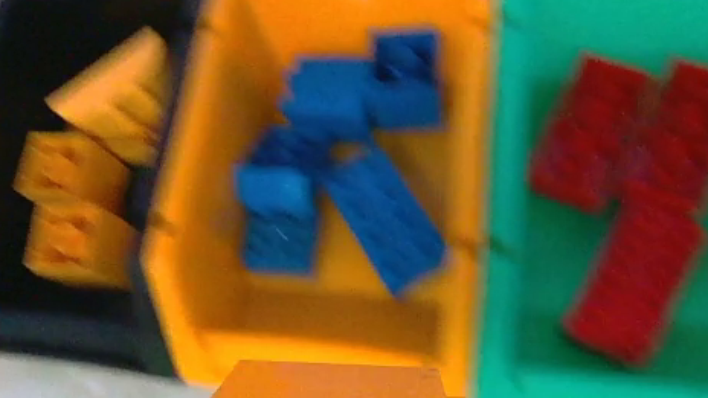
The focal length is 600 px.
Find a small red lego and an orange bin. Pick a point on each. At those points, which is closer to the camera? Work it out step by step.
Small red lego: at (673, 160), depth ≈ 24.3 cm
Orange bin: at (273, 12), depth ≈ 27.4 cm
Comparison: 24.3 < 27.4
Closer to the camera: small red lego
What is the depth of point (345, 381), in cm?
9.6
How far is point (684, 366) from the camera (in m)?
0.239
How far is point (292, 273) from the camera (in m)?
0.289
